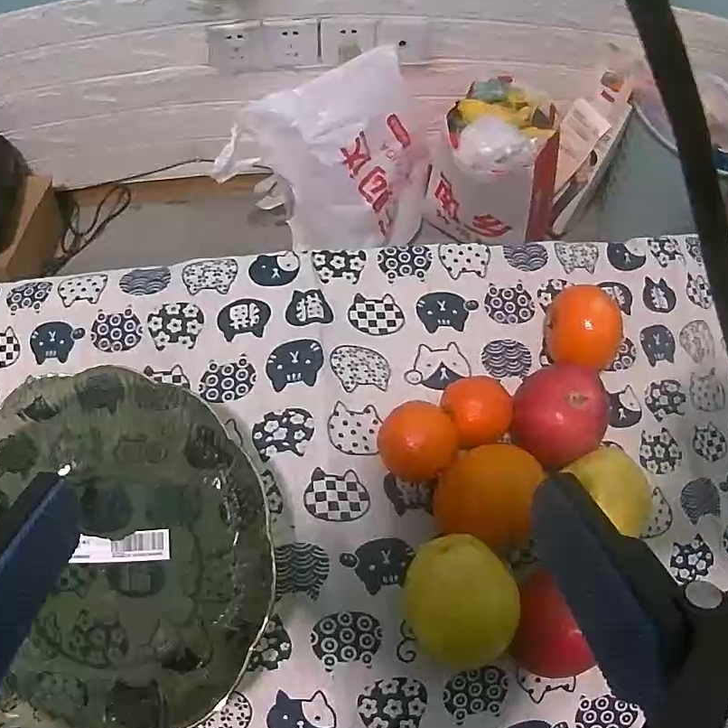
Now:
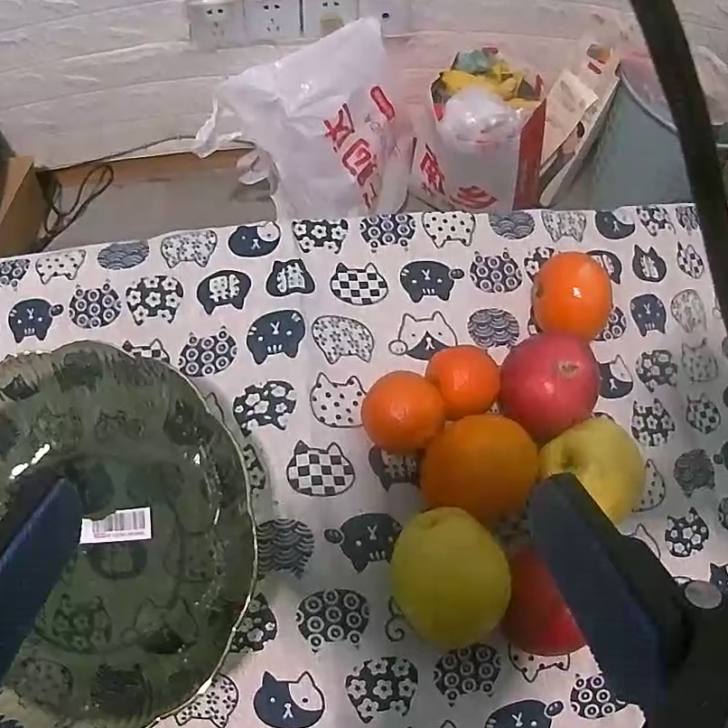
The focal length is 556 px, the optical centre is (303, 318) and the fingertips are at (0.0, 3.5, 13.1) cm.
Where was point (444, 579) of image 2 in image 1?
[455, 602]
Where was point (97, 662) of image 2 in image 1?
[113, 677]
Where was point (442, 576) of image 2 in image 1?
[453, 600]
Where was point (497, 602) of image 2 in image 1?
[506, 625]
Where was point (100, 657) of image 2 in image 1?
[116, 672]
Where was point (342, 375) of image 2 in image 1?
[359, 403]
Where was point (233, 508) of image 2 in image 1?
[252, 532]
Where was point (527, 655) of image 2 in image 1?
[535, 677]
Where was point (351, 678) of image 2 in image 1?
[363, 698]
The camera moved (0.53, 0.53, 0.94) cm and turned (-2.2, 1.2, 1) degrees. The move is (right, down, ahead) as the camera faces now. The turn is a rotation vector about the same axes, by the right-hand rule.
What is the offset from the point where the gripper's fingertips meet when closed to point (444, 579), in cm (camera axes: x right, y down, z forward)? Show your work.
Same point in image 1: (455, 602)
Lens distortion: too large to triangulate
Depth ≈ 23.5 cm
Right of the camera ≈ 6.6 cm
Down from the camera ≈ 12.3 cm
From the fingertips = (right, down, depth) - fingertips = (6.6, 12.3, 23.5) - (0.0, 3.5, 13.1) = (6.6, 8.8, 10.4) cm
Would the fingertips close on that exact spot? no
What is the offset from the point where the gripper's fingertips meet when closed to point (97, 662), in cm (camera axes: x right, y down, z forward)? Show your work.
Same point in image 1: (113, 677)
Lens distortion: too large to triangulate
Depth ≈ 26.9 cm
Right of the camera ≈ -12.3 cm
Down from the camera ≈ 20.6 cm
From the fingertips = (right, down, depth) - fingertips = (-12.3, 20.6, 26.9) - (0.0, 3.5, 13.1) = (-12.3, 17.1, 13.8) cm
Would the fingertips close on that exact spot? no
